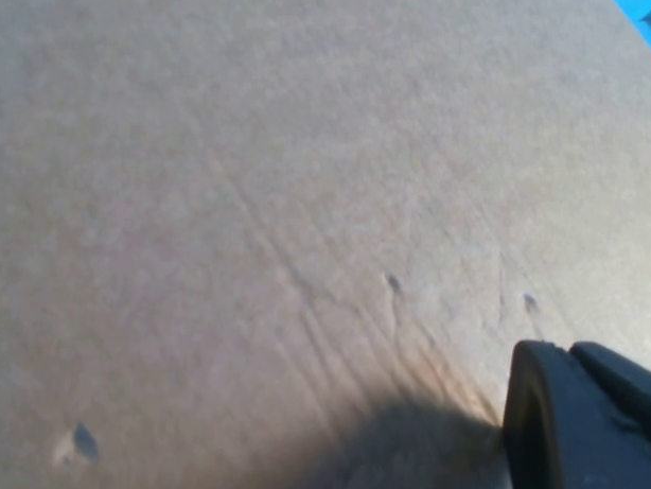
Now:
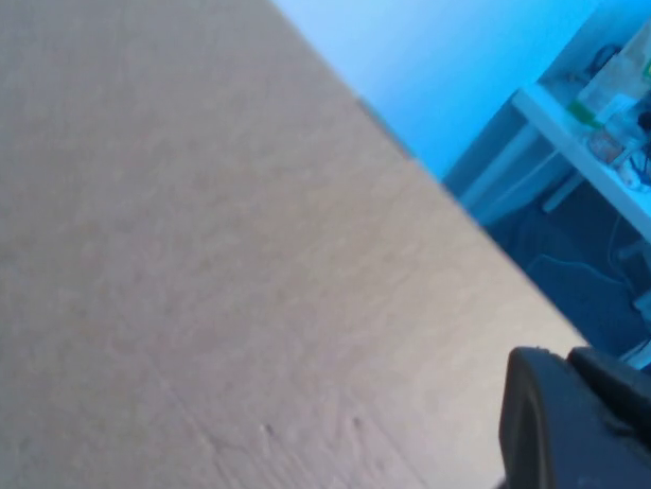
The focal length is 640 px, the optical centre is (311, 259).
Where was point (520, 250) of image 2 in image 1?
hidden
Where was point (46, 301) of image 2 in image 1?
[224, 215]
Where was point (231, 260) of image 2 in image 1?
[488, 173]
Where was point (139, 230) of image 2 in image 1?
[355, 104]
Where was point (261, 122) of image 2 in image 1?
out of view
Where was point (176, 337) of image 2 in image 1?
[429, 302]
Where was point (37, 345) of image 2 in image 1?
[214, 299]
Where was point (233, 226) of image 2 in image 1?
[483, 116]
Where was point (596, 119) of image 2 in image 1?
out of view
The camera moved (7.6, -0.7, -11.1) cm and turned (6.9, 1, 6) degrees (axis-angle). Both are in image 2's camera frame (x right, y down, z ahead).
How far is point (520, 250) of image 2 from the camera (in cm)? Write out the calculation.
Match in image 1: hidden, so can't triangulate
Estimated depth ≈ 165.8 cm
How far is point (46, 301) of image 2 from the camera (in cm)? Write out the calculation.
Match in image 1: (224, 215)
Lens distortion: small
Without the rotation = (224, 215) rotated by (-6.9, -1, -6) degrees = (213, 302)
Shift in x = 213 - 46 = 167 px
Pixels from centre = 213 - 311 = -98 px
Depth = (focal length × move right - pixels from centre × move ahead) / shift = (640 × 7.6 - (-98) × (-11.1)) / 167 = (4864 - 1087.8) / 167 = 3776.2 / 167 = 22.6 cm
